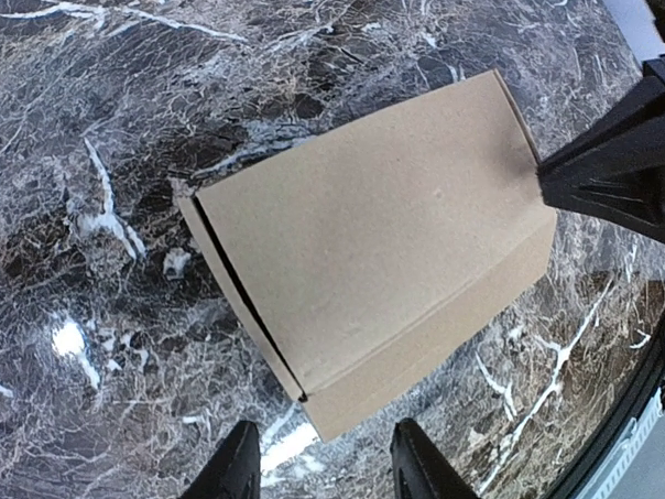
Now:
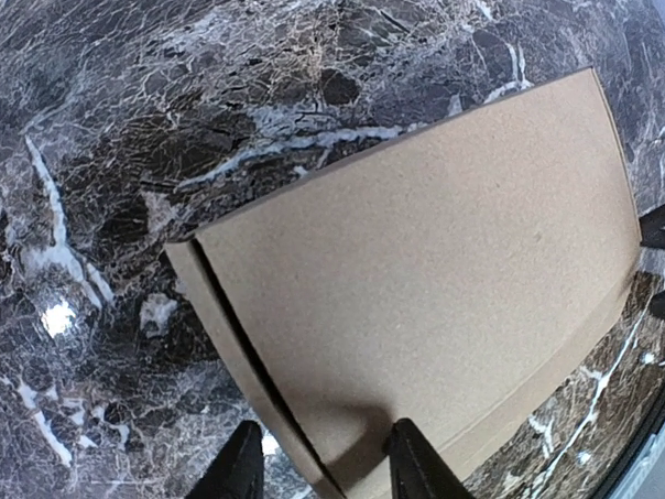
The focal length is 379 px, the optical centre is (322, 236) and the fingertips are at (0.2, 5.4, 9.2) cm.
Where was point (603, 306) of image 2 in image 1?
[519, 257]
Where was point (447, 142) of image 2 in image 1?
[356, 132]
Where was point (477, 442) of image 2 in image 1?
[407, 356]
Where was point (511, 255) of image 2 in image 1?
[413, 207]
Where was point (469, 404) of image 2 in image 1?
[392, 318]
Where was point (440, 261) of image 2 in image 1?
[354, 209]
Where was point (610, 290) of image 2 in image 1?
[522, 241]
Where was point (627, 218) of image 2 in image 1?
[532, 184]
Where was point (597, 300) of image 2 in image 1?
[507, 248]
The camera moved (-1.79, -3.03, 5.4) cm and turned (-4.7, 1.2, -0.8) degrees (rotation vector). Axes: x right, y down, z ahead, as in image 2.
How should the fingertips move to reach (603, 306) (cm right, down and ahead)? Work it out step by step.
In image 1: (519, 257)
Lens distortion: too large to triangulate
Depth ~ 13.2 cm
Right of the camera ~ 12.4 cm
Down from the camera ~ 3.1 cm
From the fingertips = (right, down, depth) - fingertips = (12.4, 3.1, 13.2) - (0.2, 5.4, 9.2) = (12.2, -2.3, 4.0) cm
If I closed now, would that point be between the fingertips? no
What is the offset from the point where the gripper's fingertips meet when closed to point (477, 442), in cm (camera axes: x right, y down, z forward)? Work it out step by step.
In image 1: (407, 356)
Lens distortion: too large to triangulate
Depth ~ 10.8 cm
Right of the camera ~ 5.3 cm
Down from the camera ~ 7.0 cm
From the fingertips = (right, down, depth) - fingertips = (5.3, 7.0, 10.8) - (0.2, 5.4, 9.2) = (5.1, 1.6, 1.6) cm
If I closed now, would that point be between the fingertips? no
